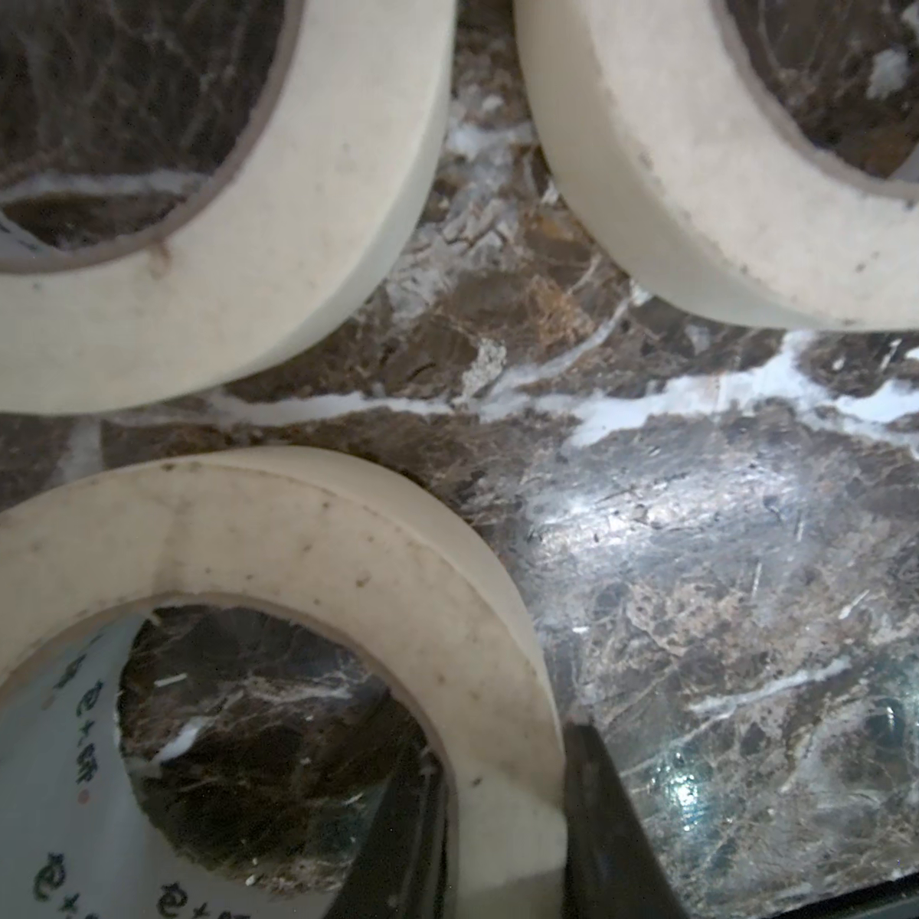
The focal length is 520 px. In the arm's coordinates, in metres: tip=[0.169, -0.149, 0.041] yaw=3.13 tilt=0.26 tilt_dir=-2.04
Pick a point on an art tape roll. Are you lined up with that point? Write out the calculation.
Art tape roll: pixel (18, 601)
Spot straight below the gripper: (501, 750)
Error right in the image: about -0.070 m
Error up in the image: about 0.035 m
Image right, in the arm's axes = (cos(yaw), sin(yaw)) = (cos(3.13), sin(3.13)) = (-1.000, 0.012)
Image up, in the arm's axes = (-sin(yaw), cos(yaw)) = (-0.012, -1.000)
Move = error right * image right + error up * image up = -0.070 * (-1.000, 0.012) + 0.035 * (-0.012, -1.000) = (0.070, -0.036) m
New position = tip + move = (0.169, -0.149) + (0.070, -0.036) = (0.239, -0.185) m
Distance to move = sqrt(0.070^2 + (-0.036)^2) = 0.079 m
Lined up (within 0.02 m)? 0.079 >= 0.02, so no
